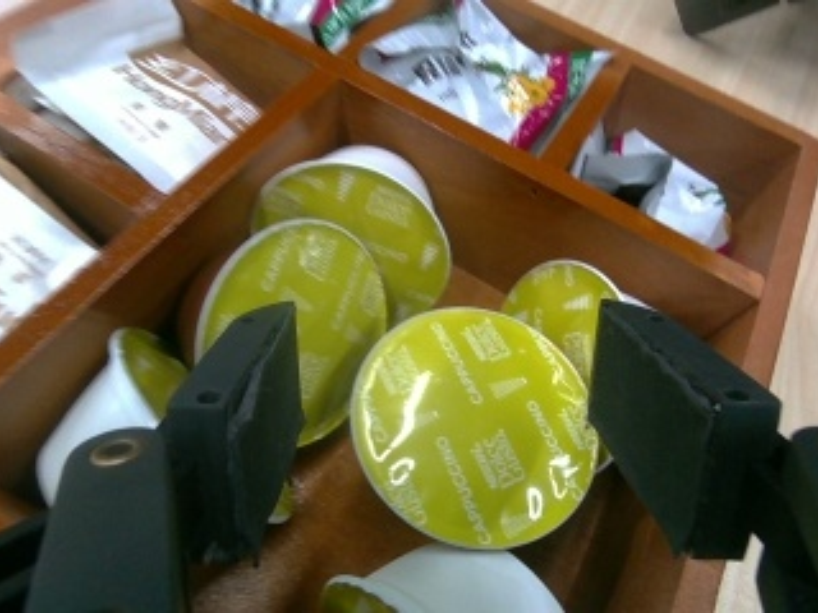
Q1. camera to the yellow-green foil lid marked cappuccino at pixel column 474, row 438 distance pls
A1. about 115mm

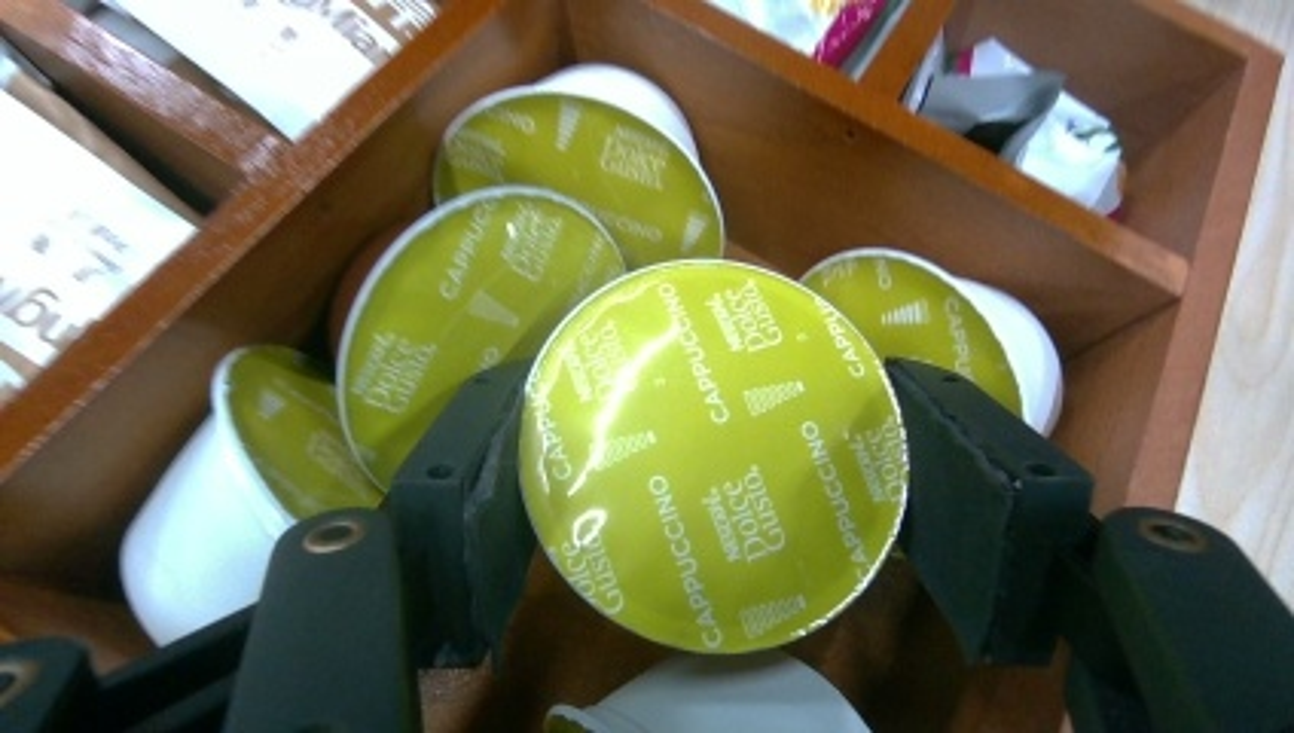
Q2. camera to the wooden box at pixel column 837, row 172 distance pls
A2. about 121mm

